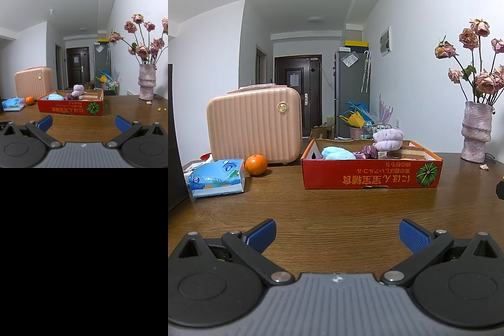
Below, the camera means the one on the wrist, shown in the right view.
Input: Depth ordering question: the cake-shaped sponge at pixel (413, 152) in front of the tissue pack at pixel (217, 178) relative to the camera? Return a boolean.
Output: False
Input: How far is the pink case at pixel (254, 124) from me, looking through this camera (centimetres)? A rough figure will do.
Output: That's 52 centimetres.
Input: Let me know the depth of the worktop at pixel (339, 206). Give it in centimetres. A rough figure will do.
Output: 36 centimetres from the camera.
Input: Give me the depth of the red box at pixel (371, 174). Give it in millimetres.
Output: The depth is 413 millimetres.
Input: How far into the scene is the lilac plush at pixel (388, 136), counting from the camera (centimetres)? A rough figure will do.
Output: Roughly 44 centimetres from the viewpoint.
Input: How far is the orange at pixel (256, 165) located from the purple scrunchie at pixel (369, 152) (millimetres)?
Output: ~296 millimetres
